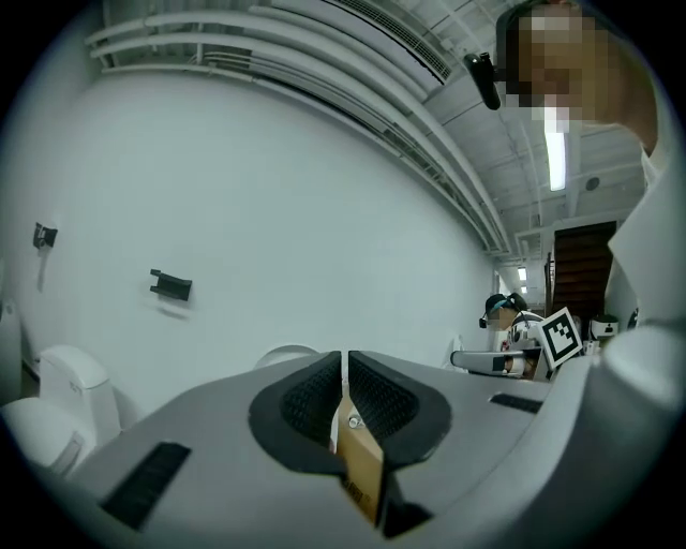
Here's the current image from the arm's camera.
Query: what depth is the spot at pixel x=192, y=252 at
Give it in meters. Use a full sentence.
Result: The range from the camera to the spot at pixel x=192, y=252 is 0.564 m.
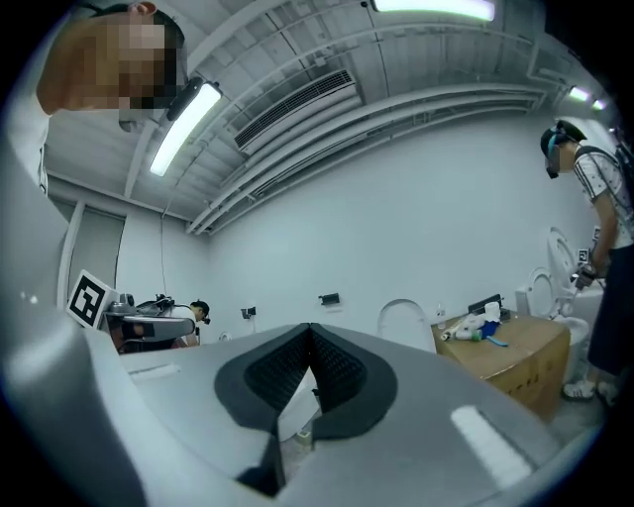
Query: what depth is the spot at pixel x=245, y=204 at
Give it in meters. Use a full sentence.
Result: The range from the camera to the spot at pixel x=245, y=204 is 2.039 m.
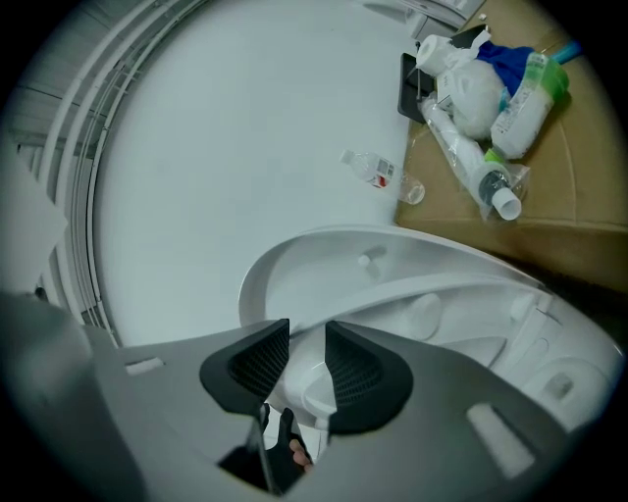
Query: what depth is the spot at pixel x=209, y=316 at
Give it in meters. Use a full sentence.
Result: The range from the camera to the spot at pixel x=209, y=316 is 0.488 m.
